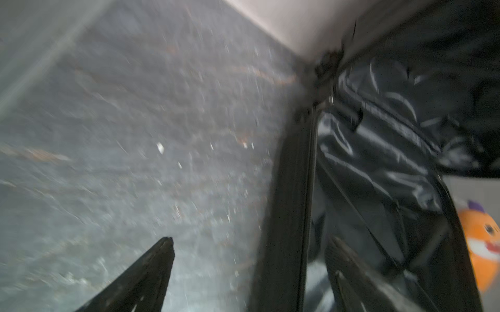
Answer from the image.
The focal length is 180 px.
Robot, how far forward along the gripper's pointing direction is the thin black track at <308, 188> from your fingertips? -> ~0.116 m
Q: lateral offset of the thin black track at <308, 188> from the end effector's fingertips. -> 0.075 m to the right
